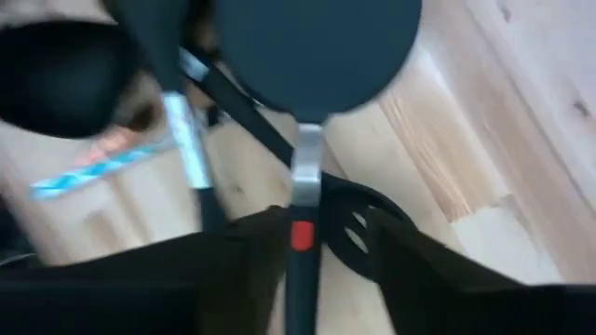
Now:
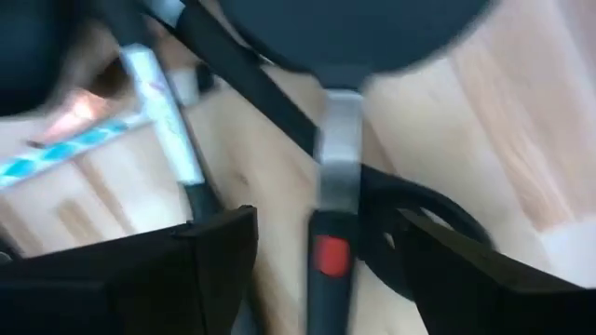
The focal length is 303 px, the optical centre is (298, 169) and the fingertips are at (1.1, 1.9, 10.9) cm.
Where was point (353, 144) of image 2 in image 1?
[317, 159]
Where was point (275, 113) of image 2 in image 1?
[265, 139]
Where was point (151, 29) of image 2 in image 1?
[183, 81]
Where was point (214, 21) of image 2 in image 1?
[224, 78]
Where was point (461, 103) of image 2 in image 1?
[390, 133]
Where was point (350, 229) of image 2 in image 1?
[315, 215]
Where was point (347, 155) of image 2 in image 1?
[313, 167]
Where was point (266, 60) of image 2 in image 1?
[258, 103]
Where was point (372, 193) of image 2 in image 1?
[330, 192]
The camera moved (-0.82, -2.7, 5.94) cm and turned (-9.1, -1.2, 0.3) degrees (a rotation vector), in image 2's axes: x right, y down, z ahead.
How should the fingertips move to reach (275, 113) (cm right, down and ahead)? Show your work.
Same point in image 1: (265, 139)
Lens distortion: small
With the camera's turn undone = (265, 139) rotated by (9.1, 1.2, -0.3) degrees = (270, 89)
Disparity in y = 89 - 113 = -24 px
Pixels from centre = 89 - 169 = -80 px
Depth = (focal length * move down - pixels from centre * move ahead) / disparity = (303 * (-2.7) - (-80) * 5.94) / (-24) = (-818.1 - (-475.2)) / (-24) = -342.9 / (-24) = 14.3 cm
Right of the camera = (x - centre x) * depth / focal length = (275 - 298) * 14.3 / 303 = -1.1 cm
Down from the camera = (y - centre y) * depth / focal length = (113 - 169) * 14.3 / 303 = -2.6 cm
From the fingertips = (right, down, depth) - fingertips = (-1.1, -2.6, 14.3) - (1.1, 1.9, 10.9) = (-2.2, -4.5, 3.4) cm
Between the fingers? no
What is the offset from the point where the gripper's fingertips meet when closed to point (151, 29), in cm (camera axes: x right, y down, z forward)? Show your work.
Same point in image 1: (183, 81)
Lens distortion: small
With the camera's turn undone = (183, 81) rotated by (9.1, 1.2, -0.3) degrees = (183, 27)
Disparity in x = 183 - 151 = 32 px
Pixels from centre = 183 - 298 = -115 px
Depth = (focal length * move right - pixels from centre * move ahead) / disparity = (303 * (-0.82) - (-115) * 5.94) / 32 = (-248.46 - (-683.1)) / 32 = 434.64 / 32 = 13.6 cm
Right of the camera ~ -6.7 cm
Down from the camera ~ -6.4 cm
From the fingertips = (right, down, depth) - fingertips = (-6.7, -6.4, 13.6) - (1.1, 1.9, 10.9) = (-7.8, -8.3, 2.7) cm
Between the fingers? no
